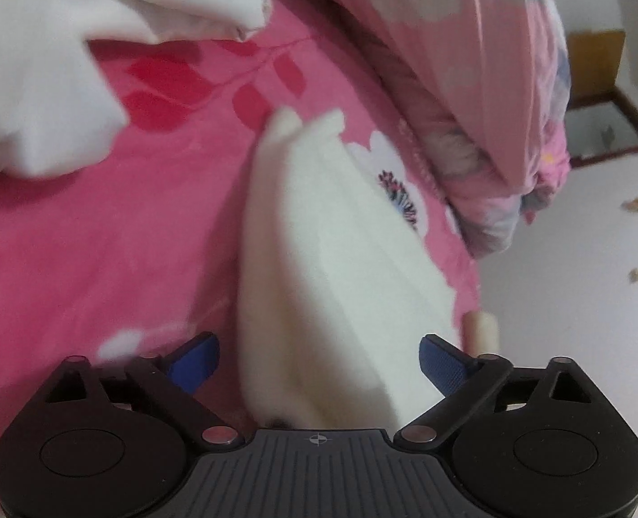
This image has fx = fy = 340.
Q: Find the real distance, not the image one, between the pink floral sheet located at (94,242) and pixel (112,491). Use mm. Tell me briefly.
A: The straight-line distance between the pink floral sheet located at (94,242) and pixel (112,491) is 94 mm.
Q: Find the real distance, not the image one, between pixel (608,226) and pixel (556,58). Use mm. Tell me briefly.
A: The straight-line distance between pixel (608,226) and pixel (556,58) is 1684 mm.
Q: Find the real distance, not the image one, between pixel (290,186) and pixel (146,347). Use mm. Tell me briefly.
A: The straight-line distance between pixel (290,186) and pixel (146,347) is 104 mm.
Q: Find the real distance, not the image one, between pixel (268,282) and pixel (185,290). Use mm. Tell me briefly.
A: The straight-line distance between pixel (268,282) and pixel (185,290) is 38 mm.
